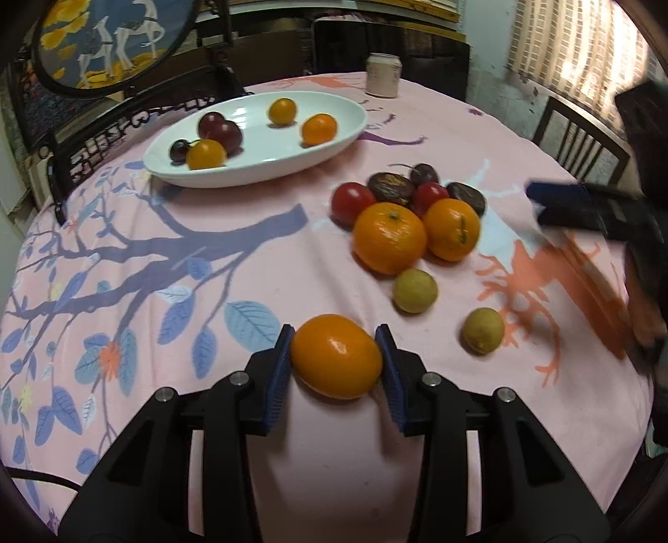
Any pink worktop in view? yes
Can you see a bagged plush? no
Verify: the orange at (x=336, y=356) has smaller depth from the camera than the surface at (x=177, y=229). yes
